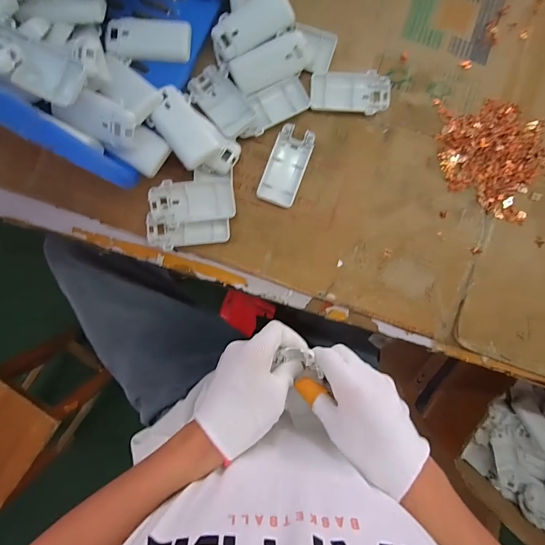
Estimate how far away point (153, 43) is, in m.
0.375
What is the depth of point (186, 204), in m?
0.385
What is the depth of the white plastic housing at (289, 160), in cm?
41.4
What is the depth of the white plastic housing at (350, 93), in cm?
41.8
